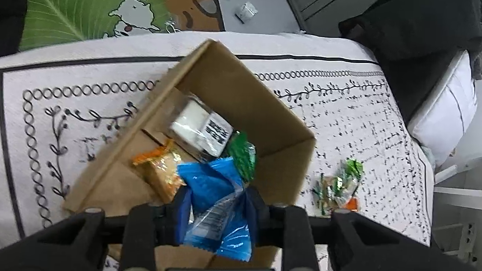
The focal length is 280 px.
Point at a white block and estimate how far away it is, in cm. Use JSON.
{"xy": [197, 124], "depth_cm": 29.6}
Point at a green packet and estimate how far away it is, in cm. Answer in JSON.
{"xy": [242, 154], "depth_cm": 29.7}
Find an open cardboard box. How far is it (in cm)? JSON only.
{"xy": [284, 119], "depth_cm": 29.3}
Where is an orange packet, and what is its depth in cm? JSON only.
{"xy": [163, 171], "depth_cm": 26.3}
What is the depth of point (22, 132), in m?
0.222
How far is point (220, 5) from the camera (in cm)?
110.5
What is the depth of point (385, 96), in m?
0.611
